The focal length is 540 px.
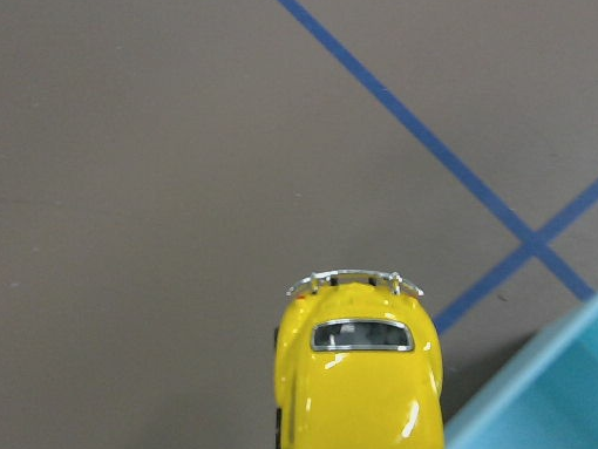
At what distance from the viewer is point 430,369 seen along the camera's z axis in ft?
0.384

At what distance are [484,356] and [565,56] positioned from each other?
210 millimetres

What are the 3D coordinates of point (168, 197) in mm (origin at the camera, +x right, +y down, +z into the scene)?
(-82, -17, 341)

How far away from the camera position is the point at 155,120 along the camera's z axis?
360 millimetres

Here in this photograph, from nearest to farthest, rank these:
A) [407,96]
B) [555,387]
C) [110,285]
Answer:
1. [555,387]
2. [110,285]
3. [407,96]

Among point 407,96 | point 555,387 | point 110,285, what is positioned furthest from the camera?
point 407,96

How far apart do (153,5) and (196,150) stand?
12.4 centimetres

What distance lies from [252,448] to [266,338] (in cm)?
5.9

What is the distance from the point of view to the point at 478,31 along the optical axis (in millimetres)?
370

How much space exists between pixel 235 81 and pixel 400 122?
0.375ft

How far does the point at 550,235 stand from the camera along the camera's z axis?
1.052 feet

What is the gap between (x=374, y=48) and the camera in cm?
36.9

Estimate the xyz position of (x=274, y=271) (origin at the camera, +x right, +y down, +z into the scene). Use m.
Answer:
(-0.014, 0.028, 0.321)

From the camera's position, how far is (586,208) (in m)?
0.326

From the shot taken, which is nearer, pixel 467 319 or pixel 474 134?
pixel 467 319

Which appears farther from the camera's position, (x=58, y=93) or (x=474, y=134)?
(x=58, y=93)

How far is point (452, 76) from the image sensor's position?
359 mm

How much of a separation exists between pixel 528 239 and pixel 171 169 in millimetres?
224

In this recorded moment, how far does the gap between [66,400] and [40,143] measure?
0.546 feet

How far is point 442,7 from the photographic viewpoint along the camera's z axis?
0.379m

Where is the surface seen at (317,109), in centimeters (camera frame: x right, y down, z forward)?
(1.2, -7.6, 35.6)

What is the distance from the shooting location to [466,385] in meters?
0.295

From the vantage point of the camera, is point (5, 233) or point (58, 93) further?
point (58, 93)
